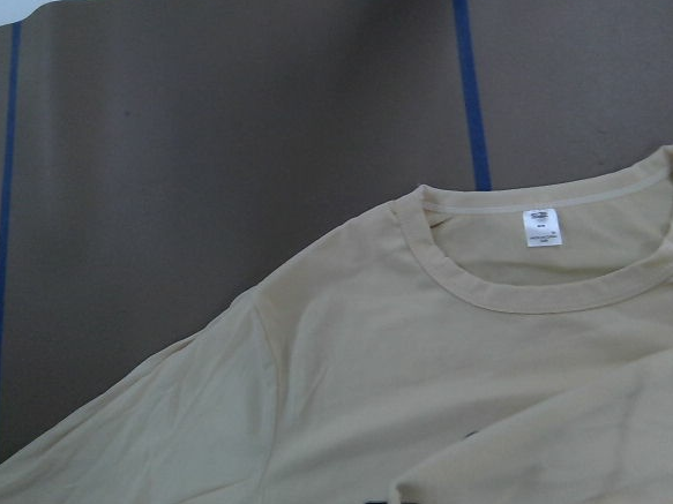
Q1. Looking at this photo, is the spot at pixel (531, 276) or the spot at pixel (304, 53) farther from where the picture was taken?
A1. the spot at pixel (304, 53)

Q2. How much depth separates the spot at pixel (353, 52) from the spot at pixel (22, 55)? Roughly is fine.
A2. 4 in

Q3. In this picture, how far from the camera is the spot at pixel (658, 0)? Roughly is fine.
A3. 14 in

